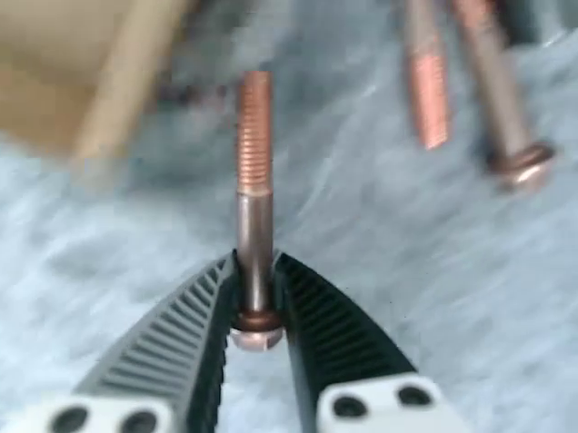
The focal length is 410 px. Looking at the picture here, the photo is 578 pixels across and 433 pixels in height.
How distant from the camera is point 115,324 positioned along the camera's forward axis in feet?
0.520

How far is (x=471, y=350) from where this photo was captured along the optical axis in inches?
6.35

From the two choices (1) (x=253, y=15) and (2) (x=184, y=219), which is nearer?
(1) (x=253, y=15)

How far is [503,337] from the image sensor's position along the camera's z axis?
6.23 inches

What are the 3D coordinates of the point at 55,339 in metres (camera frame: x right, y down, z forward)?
(-0.092, 0.049, 0.162)

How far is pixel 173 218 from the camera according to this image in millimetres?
138

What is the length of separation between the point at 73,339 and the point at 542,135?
181 millimetres

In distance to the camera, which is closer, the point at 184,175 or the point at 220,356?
the point at 220,356

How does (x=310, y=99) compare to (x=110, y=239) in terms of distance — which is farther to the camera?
(x=110, y=239)

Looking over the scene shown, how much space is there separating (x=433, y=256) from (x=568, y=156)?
0.051 metres

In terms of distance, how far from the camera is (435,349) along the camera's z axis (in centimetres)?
16.1

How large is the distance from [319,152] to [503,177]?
58mm

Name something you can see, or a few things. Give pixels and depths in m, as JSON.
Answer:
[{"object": "copper bolt", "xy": [254, 181], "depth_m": 0.117}]

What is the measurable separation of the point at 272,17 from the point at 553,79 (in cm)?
8.1

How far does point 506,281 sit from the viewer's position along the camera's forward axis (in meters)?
0.147

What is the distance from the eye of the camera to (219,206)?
0.136 m

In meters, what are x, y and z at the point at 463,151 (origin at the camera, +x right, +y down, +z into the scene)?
(0.053, -0.020, 0.126)

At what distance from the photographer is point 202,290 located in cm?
10.7
